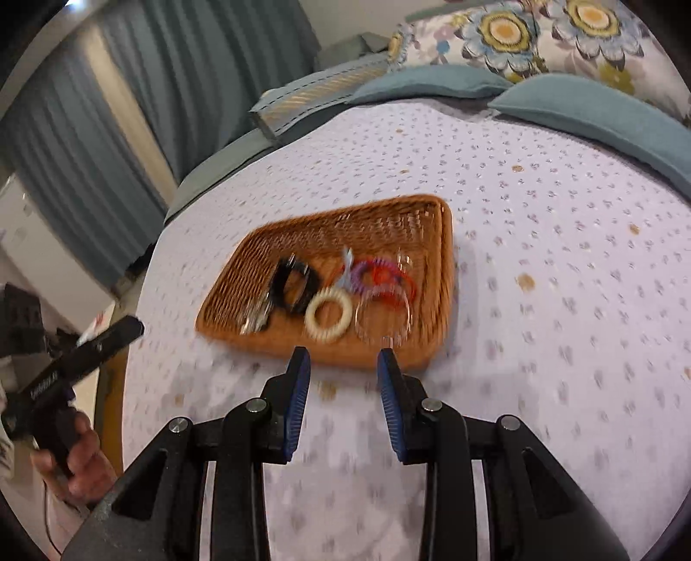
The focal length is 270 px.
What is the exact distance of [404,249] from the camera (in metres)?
0.305

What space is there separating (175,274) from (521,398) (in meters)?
0.657

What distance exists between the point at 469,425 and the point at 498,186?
395mm

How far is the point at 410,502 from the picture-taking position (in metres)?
0.145

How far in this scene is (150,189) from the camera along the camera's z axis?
1610mm

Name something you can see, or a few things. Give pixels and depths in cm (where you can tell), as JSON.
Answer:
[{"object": "clear ring", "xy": [382, 319]}, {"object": "black bangle", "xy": [296, 287]}, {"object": "cream ring", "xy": [329, 315]}, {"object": "brown wicker tray", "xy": [268, 242], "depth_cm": 38.0}]

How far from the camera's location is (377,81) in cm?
76.5

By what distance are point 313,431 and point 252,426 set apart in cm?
17.2

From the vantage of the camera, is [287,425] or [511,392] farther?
[511,392]

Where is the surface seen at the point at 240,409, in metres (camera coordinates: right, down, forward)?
(-0.034, 0.040, 0.075)

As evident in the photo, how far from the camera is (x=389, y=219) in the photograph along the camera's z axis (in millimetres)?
296

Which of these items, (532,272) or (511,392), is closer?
(511,392)

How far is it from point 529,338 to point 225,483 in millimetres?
239

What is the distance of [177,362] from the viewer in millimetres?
333

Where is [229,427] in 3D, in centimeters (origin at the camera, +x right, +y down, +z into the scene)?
(-3.4, 4.2, 6.7)

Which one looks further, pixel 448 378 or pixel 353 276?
pixel 353 276

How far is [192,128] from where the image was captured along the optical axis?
159.9cm

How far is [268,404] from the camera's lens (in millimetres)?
79
